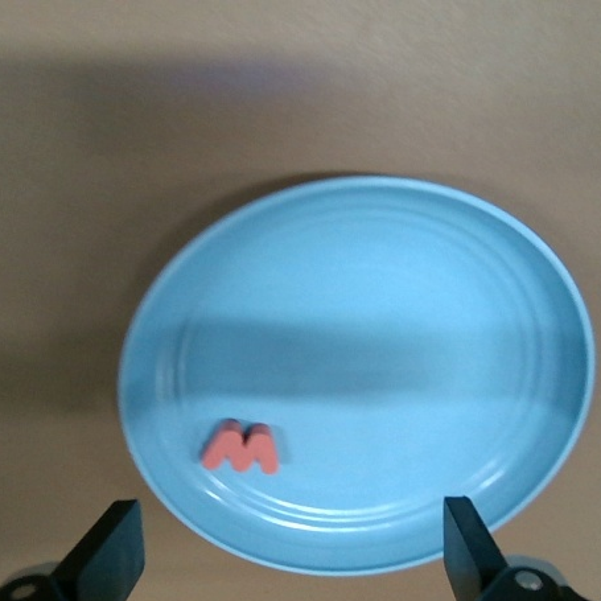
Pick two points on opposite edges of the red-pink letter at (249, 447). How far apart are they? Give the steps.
Actual size ≈ 3.1 cm
Endpoints: (207, 443), (276, 450)
Size in pixels = √((276 - 207)² + (450 - 443)²) = 69 px
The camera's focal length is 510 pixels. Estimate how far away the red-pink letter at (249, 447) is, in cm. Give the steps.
Distance from the camera = focal length · actual size / size in pixels = 510 · 3.1 / 69 = 22.9 cm
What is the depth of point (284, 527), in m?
0.254
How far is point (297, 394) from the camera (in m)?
0.230
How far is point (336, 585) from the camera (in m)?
0.297
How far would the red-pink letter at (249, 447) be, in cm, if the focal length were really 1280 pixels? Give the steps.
Distance from the camera = focal length · actual size / size in pixels = 1280 · 3.1 / 69 = 57.5 cm
